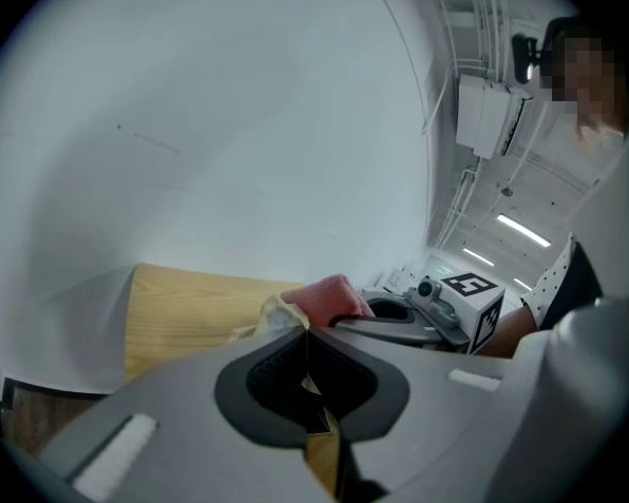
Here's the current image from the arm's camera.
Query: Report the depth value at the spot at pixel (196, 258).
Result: Close to 33.2 cm.
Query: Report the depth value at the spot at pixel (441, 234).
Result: Close to 417.0 cm.
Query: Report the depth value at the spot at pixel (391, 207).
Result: Close to 106.4 cm.
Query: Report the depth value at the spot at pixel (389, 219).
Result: Close to 115.2 cm.
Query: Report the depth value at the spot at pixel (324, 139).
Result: Close to 43.4 cm.
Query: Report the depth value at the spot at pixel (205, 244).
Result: Close to 33.4 cm.
